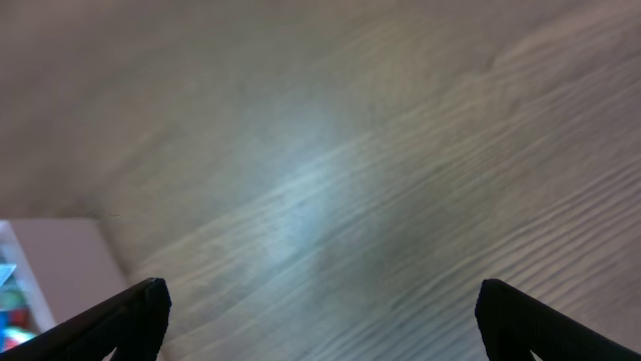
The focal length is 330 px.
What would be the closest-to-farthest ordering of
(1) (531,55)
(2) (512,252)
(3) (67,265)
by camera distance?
(3) (67,265) → (2) (512,252) → (1) (531,55)

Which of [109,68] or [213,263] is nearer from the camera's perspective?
[213,263]

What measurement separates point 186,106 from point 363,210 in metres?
0.228

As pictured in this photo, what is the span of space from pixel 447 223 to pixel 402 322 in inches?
4.35

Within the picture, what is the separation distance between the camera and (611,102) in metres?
0.339

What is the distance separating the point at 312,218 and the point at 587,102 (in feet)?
1.033

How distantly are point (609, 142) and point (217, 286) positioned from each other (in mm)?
435

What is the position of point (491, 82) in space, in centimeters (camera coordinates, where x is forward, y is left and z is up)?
(34.9, -18.8, 10.4)

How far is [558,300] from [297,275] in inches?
10.28

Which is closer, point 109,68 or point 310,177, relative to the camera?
point 310,177

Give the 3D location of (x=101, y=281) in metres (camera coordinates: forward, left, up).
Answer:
(0.319, 0.214, -0.101)

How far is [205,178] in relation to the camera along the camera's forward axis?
1.168 feet

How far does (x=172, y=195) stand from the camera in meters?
0.356

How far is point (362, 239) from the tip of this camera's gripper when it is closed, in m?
0.249

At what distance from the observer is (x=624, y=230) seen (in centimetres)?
32.4

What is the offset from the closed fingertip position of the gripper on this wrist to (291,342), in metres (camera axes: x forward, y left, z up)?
(0.235, 0.026, -0.132)

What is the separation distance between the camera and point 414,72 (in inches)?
14.01

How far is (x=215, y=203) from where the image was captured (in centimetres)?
35.2

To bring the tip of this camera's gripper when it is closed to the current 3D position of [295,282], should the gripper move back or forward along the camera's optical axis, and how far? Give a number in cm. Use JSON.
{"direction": "forward", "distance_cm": 24.2}

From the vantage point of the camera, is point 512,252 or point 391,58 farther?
point 391,58

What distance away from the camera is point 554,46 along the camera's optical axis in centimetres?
34.9

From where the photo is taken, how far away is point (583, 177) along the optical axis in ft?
1.088

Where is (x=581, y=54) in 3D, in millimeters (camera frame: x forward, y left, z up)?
(347, -284, 134)

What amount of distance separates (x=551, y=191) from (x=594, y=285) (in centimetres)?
10.0

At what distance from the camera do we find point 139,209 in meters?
0.356

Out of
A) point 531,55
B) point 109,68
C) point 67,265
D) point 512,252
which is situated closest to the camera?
point 67,265

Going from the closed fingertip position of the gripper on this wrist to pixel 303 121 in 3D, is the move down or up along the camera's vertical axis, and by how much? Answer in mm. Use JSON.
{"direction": "up", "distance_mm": 97}
